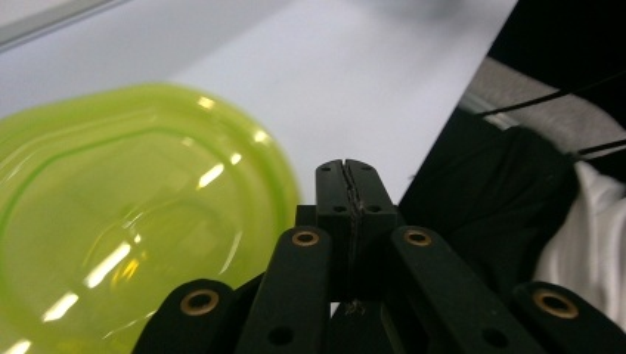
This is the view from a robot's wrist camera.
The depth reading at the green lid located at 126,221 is 145 mm.
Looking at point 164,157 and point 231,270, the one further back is point 164,157.
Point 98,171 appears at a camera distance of 161 mm.
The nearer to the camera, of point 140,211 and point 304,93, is point 140,211.
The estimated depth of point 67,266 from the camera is 123 mm.
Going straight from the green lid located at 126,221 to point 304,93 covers 135 mm.
